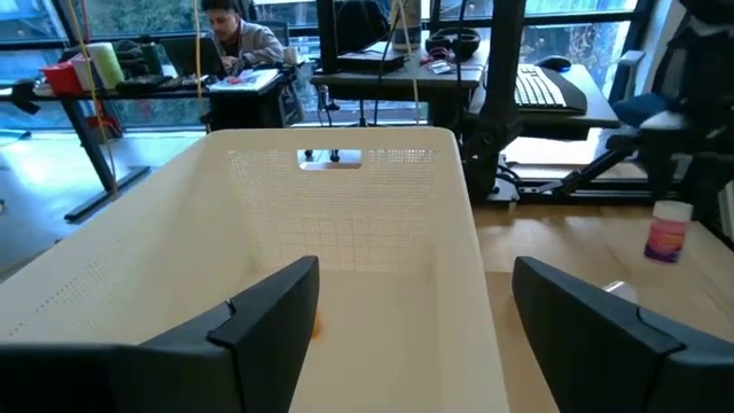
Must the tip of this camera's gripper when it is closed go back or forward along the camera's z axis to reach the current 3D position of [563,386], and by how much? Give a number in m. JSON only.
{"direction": "back", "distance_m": 0.030}

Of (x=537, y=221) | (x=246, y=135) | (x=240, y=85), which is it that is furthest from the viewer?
(x=240, y=85)

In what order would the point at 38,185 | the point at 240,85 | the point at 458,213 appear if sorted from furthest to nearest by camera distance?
the point at 38,185
the point at 240,85
the point at 458,213

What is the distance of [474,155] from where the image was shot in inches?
25.37

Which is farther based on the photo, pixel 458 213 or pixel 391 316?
pixel 391 316

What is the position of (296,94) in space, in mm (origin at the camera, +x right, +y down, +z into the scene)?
(-452, -706, 2267)

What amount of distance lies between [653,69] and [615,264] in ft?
9.263

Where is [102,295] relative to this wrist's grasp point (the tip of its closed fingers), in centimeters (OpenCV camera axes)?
(-22.1, 4.8, 18.0)

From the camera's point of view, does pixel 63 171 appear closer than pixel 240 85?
No

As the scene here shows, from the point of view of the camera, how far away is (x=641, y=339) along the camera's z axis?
0.060 meters

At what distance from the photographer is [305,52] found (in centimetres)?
304.3

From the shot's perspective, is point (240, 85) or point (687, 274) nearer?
point (687, 274)

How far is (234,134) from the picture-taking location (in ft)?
1.468

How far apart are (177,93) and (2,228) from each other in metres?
1.556

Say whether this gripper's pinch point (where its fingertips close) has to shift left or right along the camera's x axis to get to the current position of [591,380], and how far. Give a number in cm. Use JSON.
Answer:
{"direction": "right", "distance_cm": 3.2}

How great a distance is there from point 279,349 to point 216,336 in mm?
20

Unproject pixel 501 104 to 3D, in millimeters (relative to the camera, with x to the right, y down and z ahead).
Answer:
(213, -170, 599)

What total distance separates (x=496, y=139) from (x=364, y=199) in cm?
28.8

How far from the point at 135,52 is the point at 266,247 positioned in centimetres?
214.0

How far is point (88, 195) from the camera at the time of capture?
99.18 inches

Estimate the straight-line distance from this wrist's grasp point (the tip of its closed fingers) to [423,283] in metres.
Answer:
0.400

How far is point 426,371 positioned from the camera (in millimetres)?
392

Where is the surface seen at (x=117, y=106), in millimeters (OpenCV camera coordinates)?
(-2299, -945, 3343)

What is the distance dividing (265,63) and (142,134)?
6.502 feet

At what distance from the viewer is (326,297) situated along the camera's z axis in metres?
0.488

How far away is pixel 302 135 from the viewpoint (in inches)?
17.53

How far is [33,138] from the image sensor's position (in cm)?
350.6
